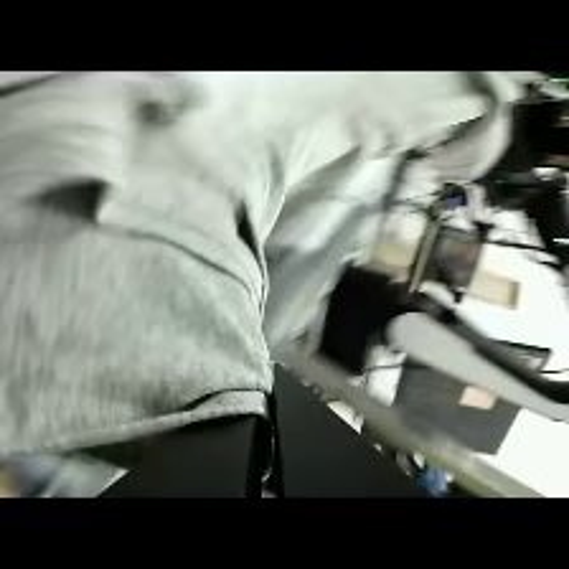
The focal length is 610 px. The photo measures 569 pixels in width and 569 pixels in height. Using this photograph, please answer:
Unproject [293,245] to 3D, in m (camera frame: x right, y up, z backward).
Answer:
(0.028, 0.049, -0.606)

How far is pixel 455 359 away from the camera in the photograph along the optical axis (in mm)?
704

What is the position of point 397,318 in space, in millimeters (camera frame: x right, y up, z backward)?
(157, -29, -723)

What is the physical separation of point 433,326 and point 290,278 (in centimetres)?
19.0

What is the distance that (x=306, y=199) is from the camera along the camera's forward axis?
2.010ft

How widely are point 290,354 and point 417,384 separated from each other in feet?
4.426

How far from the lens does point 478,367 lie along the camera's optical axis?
0.693 m

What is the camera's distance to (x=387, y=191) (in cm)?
110.0

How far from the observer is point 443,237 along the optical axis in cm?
307.6

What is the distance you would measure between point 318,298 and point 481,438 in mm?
1353

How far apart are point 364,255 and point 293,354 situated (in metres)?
0.410

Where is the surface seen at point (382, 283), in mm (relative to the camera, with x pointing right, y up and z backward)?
(145, 14, -756)

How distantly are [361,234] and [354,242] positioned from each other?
0.161 feet

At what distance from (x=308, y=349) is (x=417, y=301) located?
0.147 metres

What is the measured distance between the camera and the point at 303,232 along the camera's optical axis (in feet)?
2.049

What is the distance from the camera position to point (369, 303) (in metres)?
0.746

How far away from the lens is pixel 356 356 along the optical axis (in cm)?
77.4

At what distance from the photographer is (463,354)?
0.699 meters
